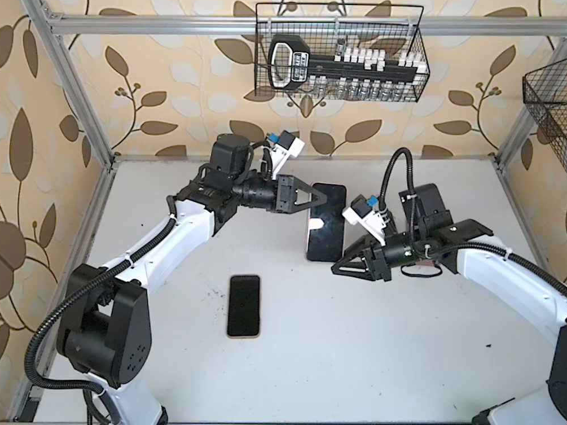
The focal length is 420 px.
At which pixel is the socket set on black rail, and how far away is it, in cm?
(372, 74), 85.2 cm
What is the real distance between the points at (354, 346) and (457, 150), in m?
0.692
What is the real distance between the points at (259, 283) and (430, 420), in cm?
43.8
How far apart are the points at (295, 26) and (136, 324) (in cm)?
72.2
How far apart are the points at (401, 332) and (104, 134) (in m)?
0.959
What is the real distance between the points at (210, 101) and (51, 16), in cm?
40.0
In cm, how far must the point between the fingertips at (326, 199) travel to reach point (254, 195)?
13.7
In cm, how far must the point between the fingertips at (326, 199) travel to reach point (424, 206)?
17.1
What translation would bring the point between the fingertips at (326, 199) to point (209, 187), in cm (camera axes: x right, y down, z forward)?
-20.0, -2.0, -8.8
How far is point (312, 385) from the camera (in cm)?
83.2
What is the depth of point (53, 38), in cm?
94.8
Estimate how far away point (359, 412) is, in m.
0.806
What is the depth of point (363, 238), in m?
0.771
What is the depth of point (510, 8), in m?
0.917
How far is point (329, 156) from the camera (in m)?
1.256
